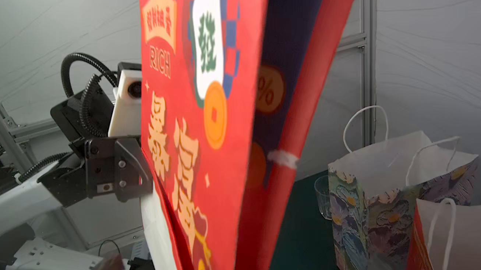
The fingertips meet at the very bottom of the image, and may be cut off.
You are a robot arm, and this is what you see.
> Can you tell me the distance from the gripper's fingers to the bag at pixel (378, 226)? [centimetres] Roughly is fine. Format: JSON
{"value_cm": 39}
